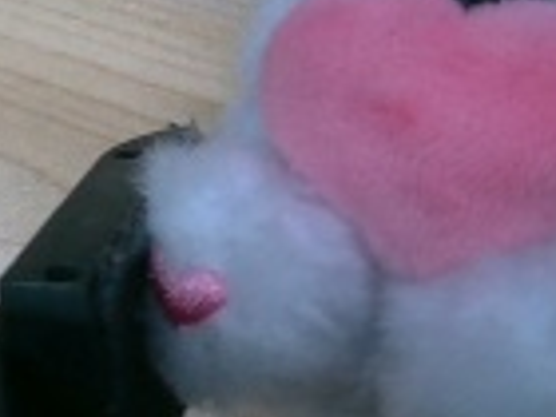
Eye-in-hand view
**How far is pixel column 554, row 383 from me, looking through this camera? (in cm)**
~6.3 centimeters

**Quick check: how far is pixel column 61, row 133 from pixel column 554, row 383? (in cm)**
~8.0 centimeters

**In this picture, how far from the camera is pixel column 272, row 299? (in cm)**
~6.9 centimeters

**What's the depth to pixel column 109, row 172? (in cm)**
~8.8 centimeters

**How much further from the camera does pixel column 61, row 133 appear to be than pixel column 411, row 379? (in cm)**
~5.4 centimeters

**What depth does the camera see pixel column 426, row 399 at? (in cm)**
~6.7 centimeters

